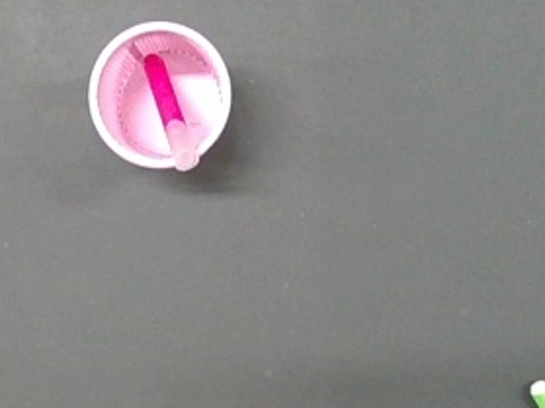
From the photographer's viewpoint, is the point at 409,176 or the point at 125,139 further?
the point at 409,176

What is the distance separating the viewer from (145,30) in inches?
19.09

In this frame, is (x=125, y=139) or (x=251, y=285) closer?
(x=125, y=139)

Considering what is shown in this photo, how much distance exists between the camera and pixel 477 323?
1.987 feet

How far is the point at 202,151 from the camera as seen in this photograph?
0.490m

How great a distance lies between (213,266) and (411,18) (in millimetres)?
231

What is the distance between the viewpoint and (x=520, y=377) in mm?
610

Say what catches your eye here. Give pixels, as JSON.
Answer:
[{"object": "pink cup", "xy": [124, 69]}]

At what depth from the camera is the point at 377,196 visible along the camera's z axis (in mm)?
595

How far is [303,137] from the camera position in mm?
588

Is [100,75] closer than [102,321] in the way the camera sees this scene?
Yes

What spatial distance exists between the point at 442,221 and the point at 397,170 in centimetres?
5.2

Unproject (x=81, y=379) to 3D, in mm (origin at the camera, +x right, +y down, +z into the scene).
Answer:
(-155, 142, 589)

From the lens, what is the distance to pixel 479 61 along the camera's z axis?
0.593m

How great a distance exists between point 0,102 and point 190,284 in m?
0.202

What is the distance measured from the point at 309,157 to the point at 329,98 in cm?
4.5

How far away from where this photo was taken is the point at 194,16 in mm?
578

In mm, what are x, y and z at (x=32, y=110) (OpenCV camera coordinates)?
(-184, -72, 574)
